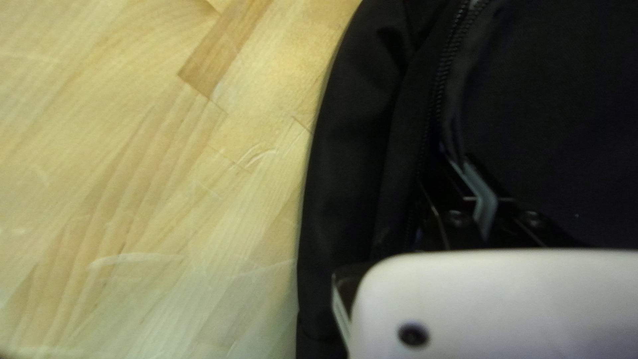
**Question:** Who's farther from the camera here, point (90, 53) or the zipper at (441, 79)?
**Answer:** The zipper at (441, 79).

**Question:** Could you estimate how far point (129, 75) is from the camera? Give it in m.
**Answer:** 0.138 meters.

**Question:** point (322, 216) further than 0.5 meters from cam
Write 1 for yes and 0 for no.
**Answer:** 0

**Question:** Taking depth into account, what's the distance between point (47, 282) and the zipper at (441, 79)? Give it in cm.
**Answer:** 18.9 centimeters.

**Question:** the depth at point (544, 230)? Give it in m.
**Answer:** 0.113 meters.

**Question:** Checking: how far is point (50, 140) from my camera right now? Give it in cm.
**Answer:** 12.9 centimeters.

